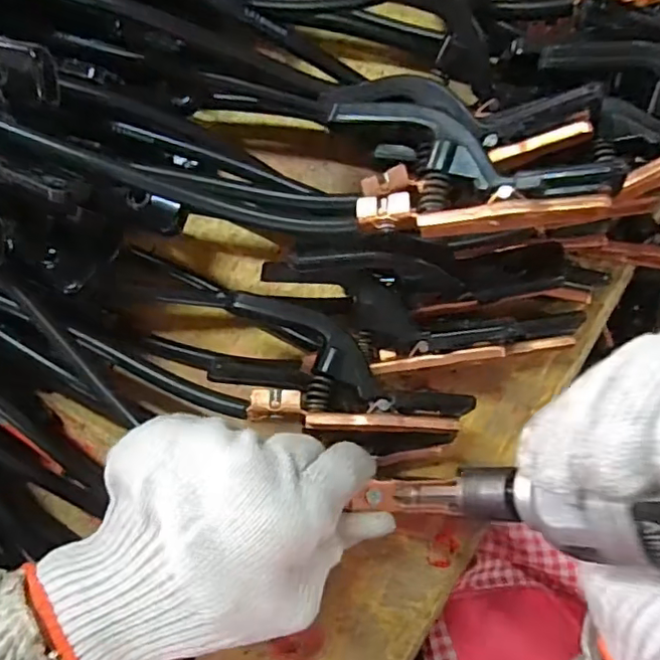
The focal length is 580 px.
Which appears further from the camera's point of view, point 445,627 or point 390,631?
point 445,627

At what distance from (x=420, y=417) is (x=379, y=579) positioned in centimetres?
9.4

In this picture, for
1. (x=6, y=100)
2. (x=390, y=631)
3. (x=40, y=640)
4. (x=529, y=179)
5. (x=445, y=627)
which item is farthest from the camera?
(x=445, y=627)

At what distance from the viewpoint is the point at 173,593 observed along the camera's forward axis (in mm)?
199

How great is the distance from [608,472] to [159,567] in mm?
153

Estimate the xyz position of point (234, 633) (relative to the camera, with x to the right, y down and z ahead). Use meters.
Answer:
(-0.035, 0.112, 0.206)

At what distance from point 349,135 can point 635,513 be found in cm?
25.0

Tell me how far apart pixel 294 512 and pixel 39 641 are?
9.5cm

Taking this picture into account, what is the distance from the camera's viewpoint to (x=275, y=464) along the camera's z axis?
20.9 centimetres

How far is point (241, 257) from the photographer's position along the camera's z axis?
324 millimetres

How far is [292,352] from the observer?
0.315 metres

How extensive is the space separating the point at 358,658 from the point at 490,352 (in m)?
0.166

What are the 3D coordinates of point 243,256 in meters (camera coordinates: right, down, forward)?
(-0.047, -0.039, 0.324)

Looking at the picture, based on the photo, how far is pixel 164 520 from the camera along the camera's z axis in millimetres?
204

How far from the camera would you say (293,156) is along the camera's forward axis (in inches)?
13.05

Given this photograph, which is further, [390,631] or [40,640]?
[390,631]

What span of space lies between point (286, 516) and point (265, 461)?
0.075 feet

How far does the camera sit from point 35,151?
0.249 m

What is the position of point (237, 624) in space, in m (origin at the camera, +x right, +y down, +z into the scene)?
(-0.033, 0.107, 0.204)

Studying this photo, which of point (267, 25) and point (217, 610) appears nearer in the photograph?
point (217, 610)

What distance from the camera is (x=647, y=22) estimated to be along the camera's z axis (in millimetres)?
270

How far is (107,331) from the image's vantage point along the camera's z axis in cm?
30.6

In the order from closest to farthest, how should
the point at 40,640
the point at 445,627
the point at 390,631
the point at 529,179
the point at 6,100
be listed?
the point at 40,640
the point at 529,179
the point at 6,100
the point at 390,631
the point at 445,627
